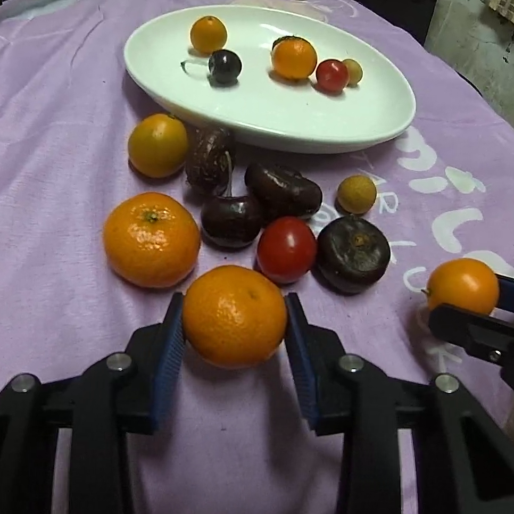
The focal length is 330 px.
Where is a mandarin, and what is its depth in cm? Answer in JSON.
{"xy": [234, 317], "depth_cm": 10.1}
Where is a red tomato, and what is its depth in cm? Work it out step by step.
Pixel: (287, 250)
Endpoints: (262, 231), (310, 268)
Span in pixels = √((310 − 262)² + (268 − 231)²) = 61 px
Real span ≈ 2.9 cm
Depth = focal length × real span / span in pixels = 330 × 2.9 / 61 = 15.7 cm
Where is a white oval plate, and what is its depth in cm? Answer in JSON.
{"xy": [367, 114], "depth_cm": 26.0}
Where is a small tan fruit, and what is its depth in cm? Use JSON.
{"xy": [356, 195], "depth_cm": 18.6}
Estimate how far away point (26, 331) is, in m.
0.124
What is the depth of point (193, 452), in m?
0.106
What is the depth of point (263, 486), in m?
0.099
